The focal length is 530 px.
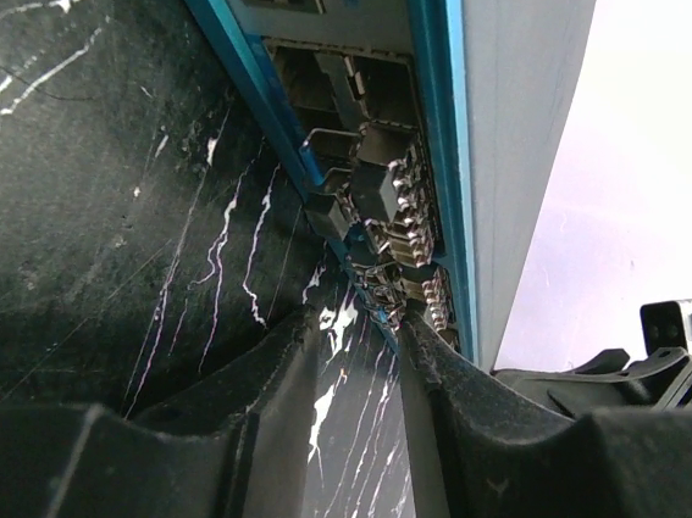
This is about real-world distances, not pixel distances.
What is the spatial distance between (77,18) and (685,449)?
0.251 feet

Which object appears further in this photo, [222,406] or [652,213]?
[652,213]

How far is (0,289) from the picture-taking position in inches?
2.60

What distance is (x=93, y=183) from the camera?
0.244 ft

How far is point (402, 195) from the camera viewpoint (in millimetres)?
96

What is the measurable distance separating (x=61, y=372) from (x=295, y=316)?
0.07 m

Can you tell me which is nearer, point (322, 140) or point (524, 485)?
point (524, 485)

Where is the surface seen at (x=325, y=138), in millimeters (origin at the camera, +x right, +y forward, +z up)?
(-4, 99, 23)

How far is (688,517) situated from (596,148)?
2.380 ft

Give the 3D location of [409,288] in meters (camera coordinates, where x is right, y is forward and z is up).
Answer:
(0.017, 0.139, -0.008)

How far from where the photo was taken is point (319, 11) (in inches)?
2.86

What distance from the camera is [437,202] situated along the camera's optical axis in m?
0.10

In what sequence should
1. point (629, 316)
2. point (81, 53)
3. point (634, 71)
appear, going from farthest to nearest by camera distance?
point (634, 71) → point (629, 316) → point (81, 53)

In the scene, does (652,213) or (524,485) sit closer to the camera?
(524,485)

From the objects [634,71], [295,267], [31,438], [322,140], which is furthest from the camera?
[634,71]

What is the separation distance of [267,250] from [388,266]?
33mm

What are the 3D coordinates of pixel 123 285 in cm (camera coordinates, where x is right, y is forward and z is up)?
(-3.5, 8.5, -0.4)

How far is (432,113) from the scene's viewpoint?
0.254 feet

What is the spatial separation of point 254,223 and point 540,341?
0.60m

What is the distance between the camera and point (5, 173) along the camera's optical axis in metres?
0.06

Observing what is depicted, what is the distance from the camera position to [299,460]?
109 mm

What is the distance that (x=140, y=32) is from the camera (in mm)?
75
